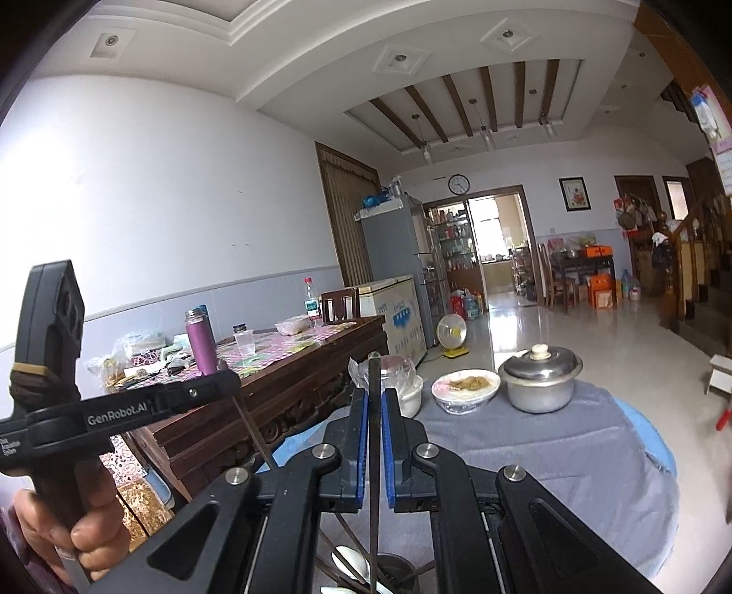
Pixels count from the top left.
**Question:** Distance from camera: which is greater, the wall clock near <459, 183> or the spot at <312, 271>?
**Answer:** wall clock near <459, 183>

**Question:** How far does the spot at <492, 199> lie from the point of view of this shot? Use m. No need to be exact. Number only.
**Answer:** 4.1

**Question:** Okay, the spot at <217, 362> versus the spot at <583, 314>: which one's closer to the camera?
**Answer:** spot at <217, 362>

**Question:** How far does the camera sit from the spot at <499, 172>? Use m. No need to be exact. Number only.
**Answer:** 3.7

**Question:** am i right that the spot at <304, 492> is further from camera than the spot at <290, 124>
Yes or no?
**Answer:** No.

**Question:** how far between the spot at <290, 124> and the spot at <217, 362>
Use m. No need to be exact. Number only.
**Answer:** 2.6

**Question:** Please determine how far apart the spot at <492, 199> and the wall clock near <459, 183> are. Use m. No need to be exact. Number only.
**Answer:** 0.6

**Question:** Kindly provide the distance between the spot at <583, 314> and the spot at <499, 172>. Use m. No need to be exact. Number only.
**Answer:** 2.6

